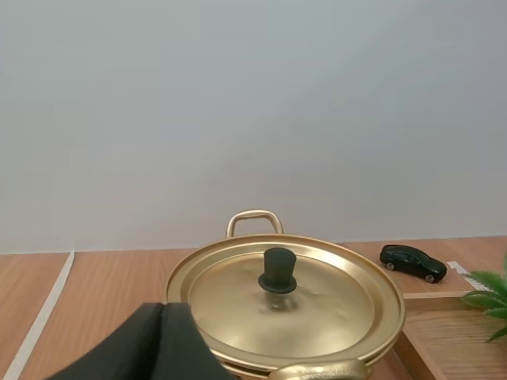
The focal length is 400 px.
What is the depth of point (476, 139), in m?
0.466
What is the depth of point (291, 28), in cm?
40.8
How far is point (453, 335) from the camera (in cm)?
33.8
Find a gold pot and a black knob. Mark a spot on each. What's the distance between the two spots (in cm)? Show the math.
Gold pot: pixel (301, 333), depth: about 25.0 cm
Black knob: pixel (277, 280), depth: about 28.5 cm
Gap across the image: about 3.0 cm
Depth gap = 28.5 - 25.0 = 3.5 cm
Total distance = sqrt(gap across the image^2 + depth gap^2) = sqrt(3.0^2 + 3.5^2) = 4.6 cm
